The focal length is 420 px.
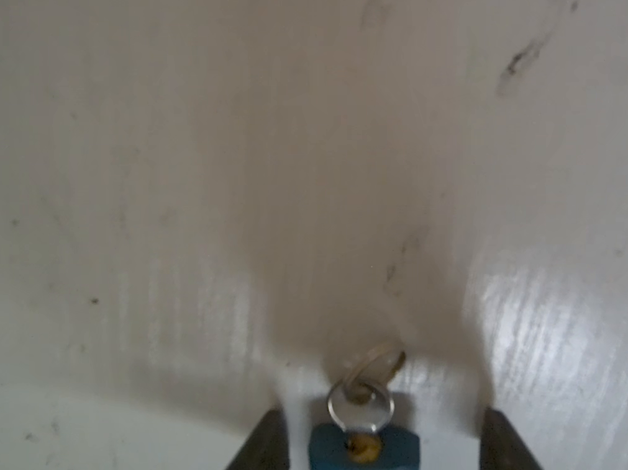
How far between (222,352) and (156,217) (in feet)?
0.102

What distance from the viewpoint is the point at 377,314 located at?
0.089 m

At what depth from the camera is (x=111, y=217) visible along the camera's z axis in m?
0.087

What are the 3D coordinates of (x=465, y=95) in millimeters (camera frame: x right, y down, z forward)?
(27, -23, 68)

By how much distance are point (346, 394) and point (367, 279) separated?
0.027 meters

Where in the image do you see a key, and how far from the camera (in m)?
[374,366], 0.094 m

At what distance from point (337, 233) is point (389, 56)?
33mm

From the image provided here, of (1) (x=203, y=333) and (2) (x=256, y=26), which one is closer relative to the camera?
(2) (x=256, y=26)

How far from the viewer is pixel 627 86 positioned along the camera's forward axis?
6.3 centimetres

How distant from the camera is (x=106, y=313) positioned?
0.318 feet

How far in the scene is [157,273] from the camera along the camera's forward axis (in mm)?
91

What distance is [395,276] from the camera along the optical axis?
0.085 m

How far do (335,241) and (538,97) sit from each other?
0.046 metres

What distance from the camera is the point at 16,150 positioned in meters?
0.084

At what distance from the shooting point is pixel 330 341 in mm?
93

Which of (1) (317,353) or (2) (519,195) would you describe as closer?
(2) (519,195)

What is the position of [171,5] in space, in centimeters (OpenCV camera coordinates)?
(-2.2, -3.5, 7.0)
